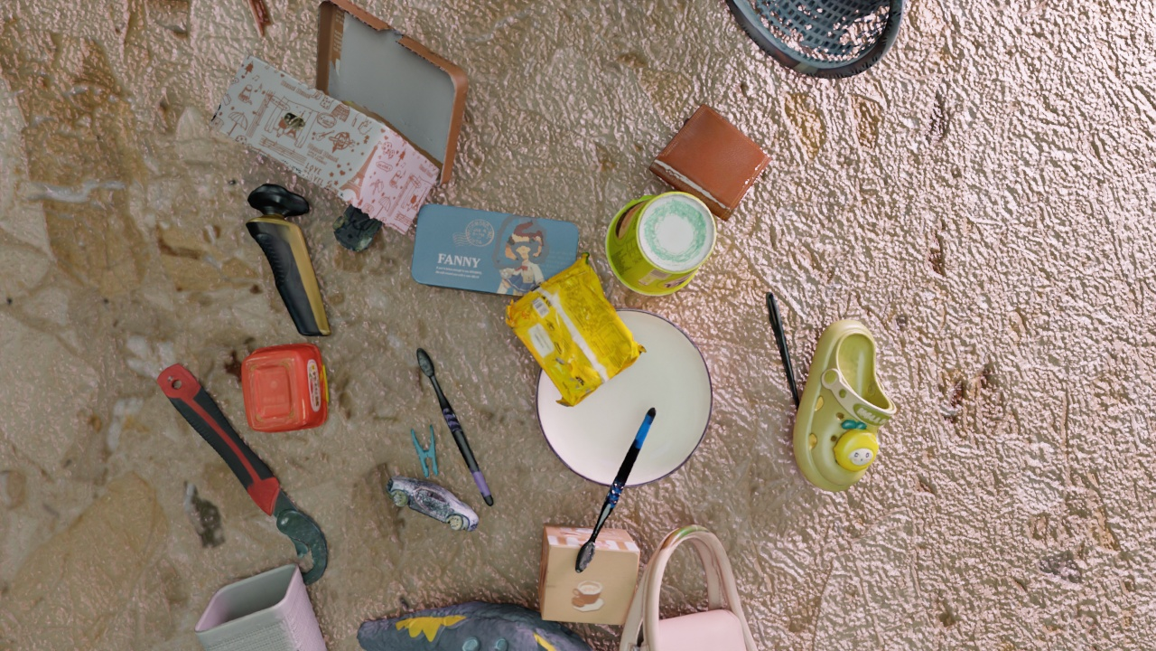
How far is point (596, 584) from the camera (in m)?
0.826
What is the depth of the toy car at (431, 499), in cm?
87.4
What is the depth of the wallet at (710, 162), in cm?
88.6
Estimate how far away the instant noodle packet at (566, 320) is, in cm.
84.0
